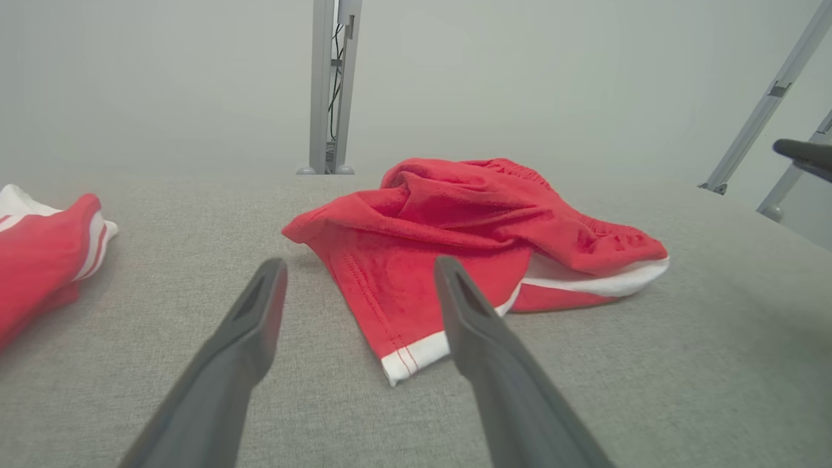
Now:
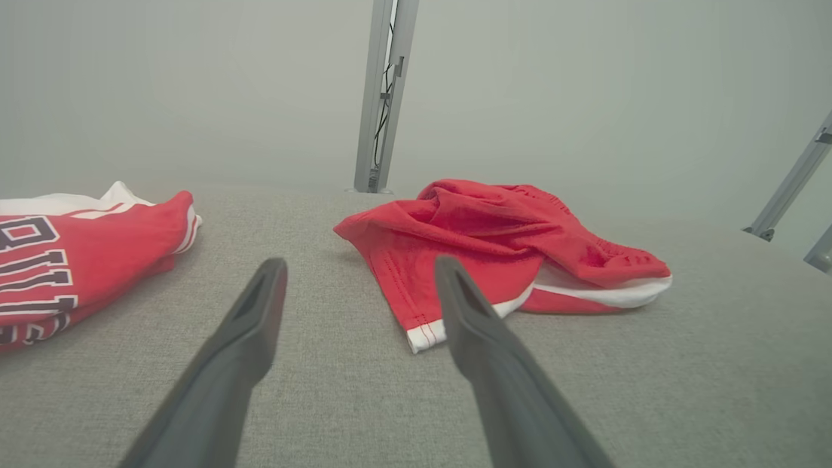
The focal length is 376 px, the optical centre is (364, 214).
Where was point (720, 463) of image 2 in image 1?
out of view
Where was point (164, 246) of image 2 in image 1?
[56, 276]
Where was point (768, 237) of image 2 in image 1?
[721, 192]
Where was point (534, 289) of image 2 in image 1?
[523, 284]
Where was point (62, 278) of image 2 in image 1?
out of view
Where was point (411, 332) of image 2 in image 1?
[386, 360]
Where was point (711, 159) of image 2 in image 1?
[671, 117]
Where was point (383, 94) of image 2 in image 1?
[335, 61]
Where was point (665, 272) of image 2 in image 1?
[663, 253]
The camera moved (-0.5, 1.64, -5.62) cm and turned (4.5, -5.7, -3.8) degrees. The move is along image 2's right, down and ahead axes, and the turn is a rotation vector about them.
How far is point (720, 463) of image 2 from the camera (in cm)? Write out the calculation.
In image 1: out of view, so can't triangulate
Estimated depth ≈ 20.2 cm
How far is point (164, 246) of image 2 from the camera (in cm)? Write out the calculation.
In image 1: (56, 276)
Lens distortion: too large to triangulate
Estimated depth ≈ 26.5 cm
